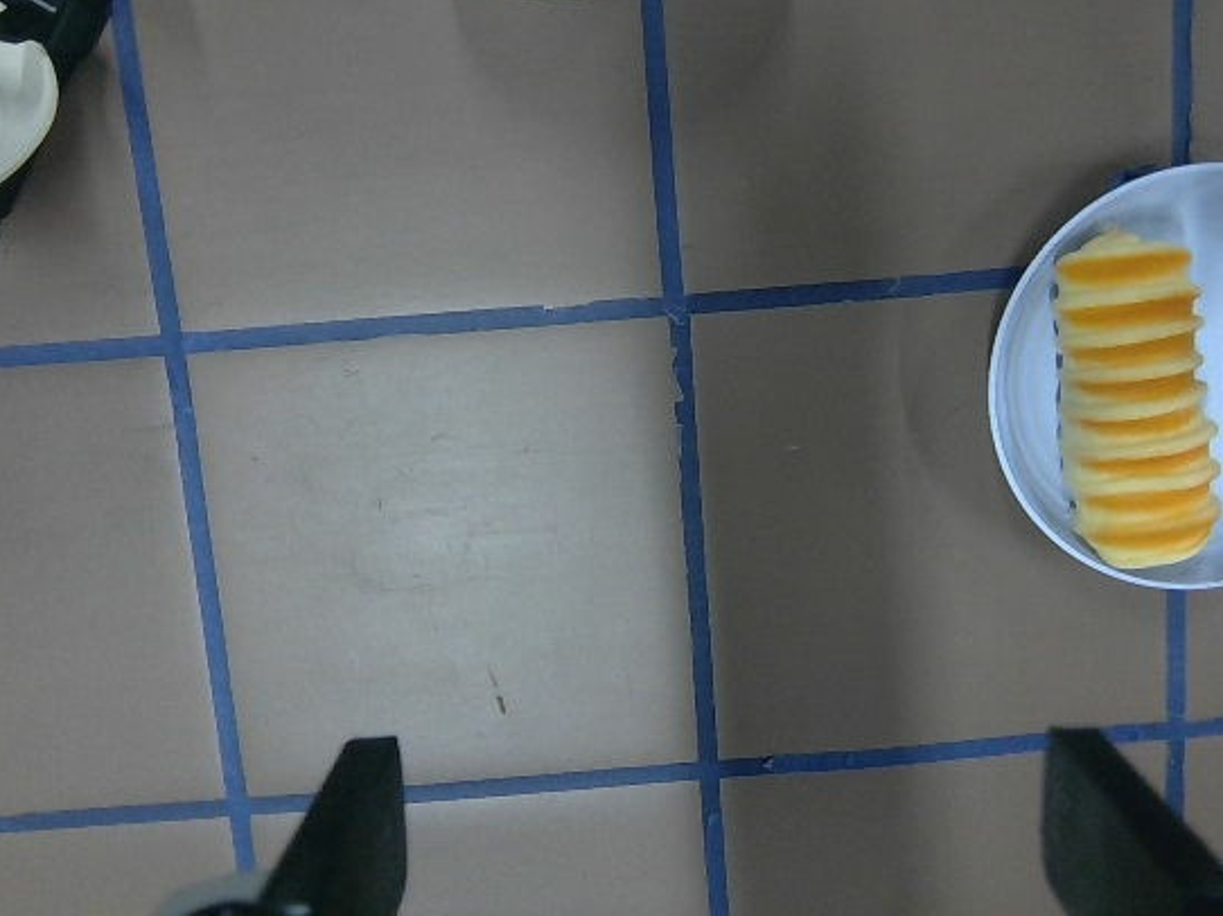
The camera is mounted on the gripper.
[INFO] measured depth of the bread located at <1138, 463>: 466 mm
